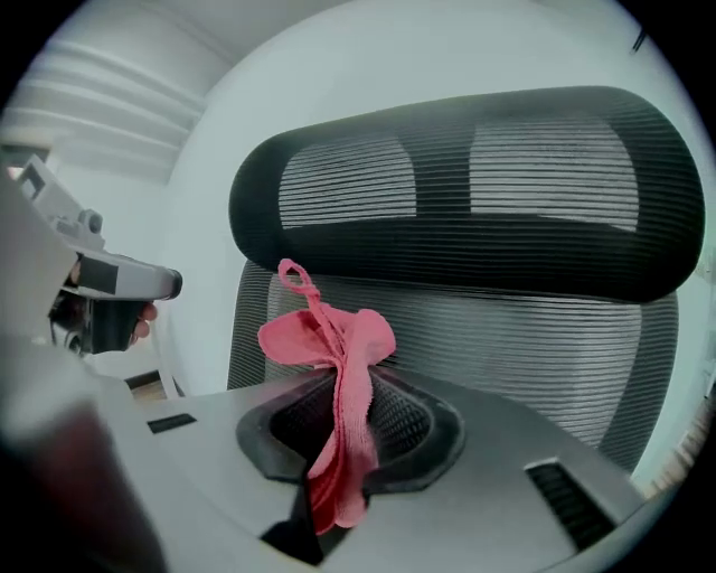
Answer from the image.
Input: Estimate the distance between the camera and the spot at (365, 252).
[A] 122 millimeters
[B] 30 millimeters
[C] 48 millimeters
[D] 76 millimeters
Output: [A]
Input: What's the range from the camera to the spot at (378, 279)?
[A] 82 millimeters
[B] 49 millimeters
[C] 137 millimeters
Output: [C]
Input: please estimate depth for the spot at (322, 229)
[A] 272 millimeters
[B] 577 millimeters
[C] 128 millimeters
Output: [C]
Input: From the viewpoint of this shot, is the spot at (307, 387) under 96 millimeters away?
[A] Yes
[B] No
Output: [A]
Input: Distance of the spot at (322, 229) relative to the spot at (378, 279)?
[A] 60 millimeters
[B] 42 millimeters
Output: [A]
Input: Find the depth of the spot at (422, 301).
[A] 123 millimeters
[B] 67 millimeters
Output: [A]
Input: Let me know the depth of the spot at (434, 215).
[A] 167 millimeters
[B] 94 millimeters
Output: [B]
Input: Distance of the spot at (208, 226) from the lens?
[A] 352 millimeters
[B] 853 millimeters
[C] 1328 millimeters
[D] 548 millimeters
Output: [A]
